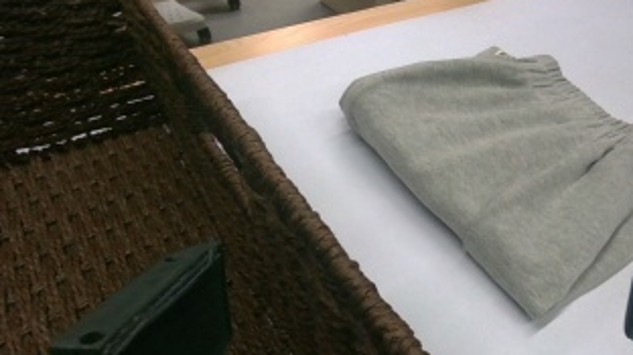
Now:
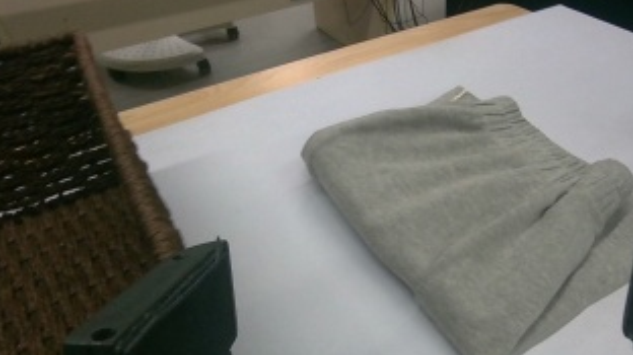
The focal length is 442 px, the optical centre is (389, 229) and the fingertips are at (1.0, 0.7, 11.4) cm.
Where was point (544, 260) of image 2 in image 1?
[595, 210]
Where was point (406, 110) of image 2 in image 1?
[450, 61]
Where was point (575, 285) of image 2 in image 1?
[622, 237]
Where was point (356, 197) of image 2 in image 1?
[401, 144]
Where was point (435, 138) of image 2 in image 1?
[477, 92]
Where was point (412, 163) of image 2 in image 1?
[456, 114]
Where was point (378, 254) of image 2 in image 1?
[424, 201]
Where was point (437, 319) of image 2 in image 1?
[486, 265]
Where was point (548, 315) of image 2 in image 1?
[597, 265]
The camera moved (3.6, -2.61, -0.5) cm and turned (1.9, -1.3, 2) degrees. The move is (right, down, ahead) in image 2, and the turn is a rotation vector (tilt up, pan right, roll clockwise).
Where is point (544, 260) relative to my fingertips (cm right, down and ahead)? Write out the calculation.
In image 1: (595, 210)
Lens distortion: small
With the camera's turn undone = (595, 210) rotated by (-1.9, 1.3, -2) degrees = (607, 217)
Shift in x = 607 - 544 = 63 px
Pixels from centre = 607 - 389 = 218 px
Depth = (focal length * move right - pixels from centre * move ahead) / shift = (442 * 3.6 - 218 * (-0.5)) / 63 = (1591.2 - (-109)) / 63 = 1700.2 / 63 = 27.0 cm
Right of the camera = (x - centre x) * depth / focal length = (544 - 389) * 27.0 / 442 = 9.5 cm
Down from the camera = (y - centre y) * depth / focal length = (260 - 229) * 27.0 / 442 = 1.9 cm
From the fingertips = (right, down, depth) - fingertips = (9.5, 1.9, 27.0) - (1.0, 0.7, 11.4) = (8.5, 1.2, 15.6) cm
Between the fingers? no
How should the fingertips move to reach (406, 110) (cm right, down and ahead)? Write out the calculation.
In image 1: (450, 61)
Lens distortion: small
With the camera's turn undone = (450, 61) rotated by (-1.9, 1.3, -2) degrees = (454, 75)
Shift in x = 454 - 406 = 48 px
Pixels from centre = 454 - 389 = 65 px
Depth = (focal length * move right - pixels from centre * move ahead) / shift = (442 * 3.6 - 65 * (-0.5)) / 48 = (1591.2 - (-32.5)) / 48 = 1623.7 / 48 = 33.8 cm
Right of the camera = (x - centre x) * depth / focal length = (406 - 389) * 33.8 / 442 = 1.3 cm
Down from the camera = (y - centre y) * depth / focal length = (110 - 229) * 33.8 / 442 = -9.1 cm
From the fingertips = (right, down, depth) - fingertips = (1.3, -9.1, 33.8) - (1.0, 0.7, 11.4) = (0.3, -9.8, 22.4) cm
Between the fingers? no
